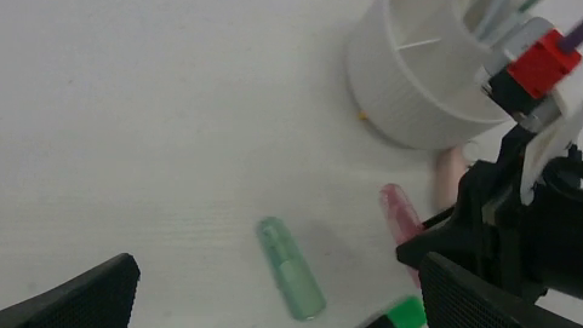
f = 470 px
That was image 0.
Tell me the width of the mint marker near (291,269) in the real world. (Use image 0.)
Approximately 28 mm

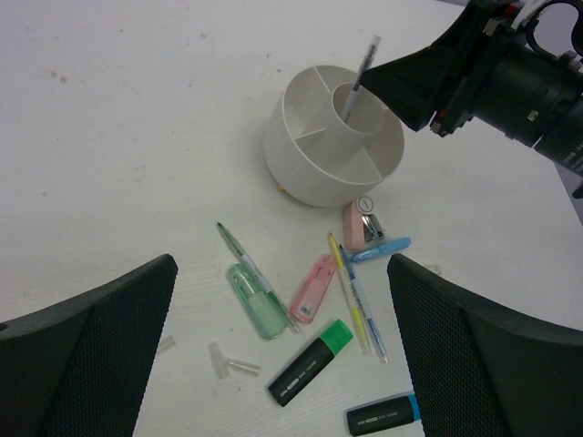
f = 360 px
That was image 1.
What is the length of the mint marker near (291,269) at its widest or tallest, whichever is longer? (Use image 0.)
Approximately 85 mm

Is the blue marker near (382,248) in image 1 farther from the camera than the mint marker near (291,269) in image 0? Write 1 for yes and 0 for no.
1

